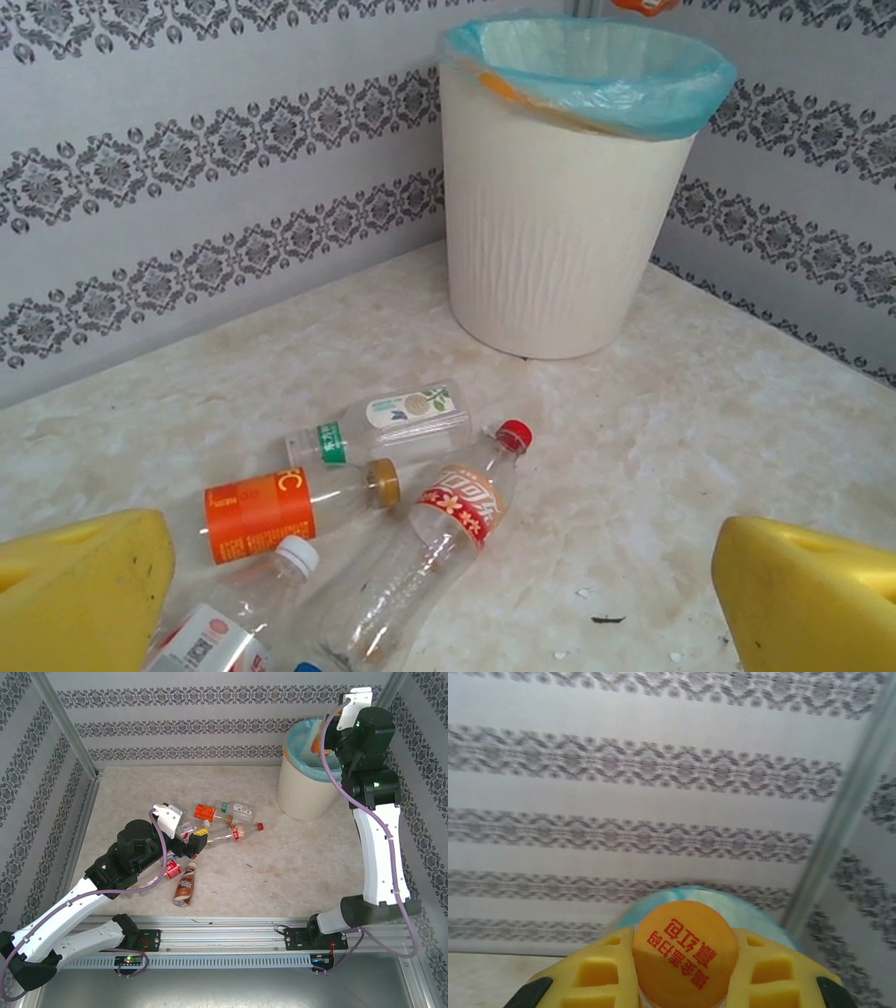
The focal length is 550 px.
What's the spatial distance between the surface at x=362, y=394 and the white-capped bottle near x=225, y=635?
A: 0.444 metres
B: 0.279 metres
B
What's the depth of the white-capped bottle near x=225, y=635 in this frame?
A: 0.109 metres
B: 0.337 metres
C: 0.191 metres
B
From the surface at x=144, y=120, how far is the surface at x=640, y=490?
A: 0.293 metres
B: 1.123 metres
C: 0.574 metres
C
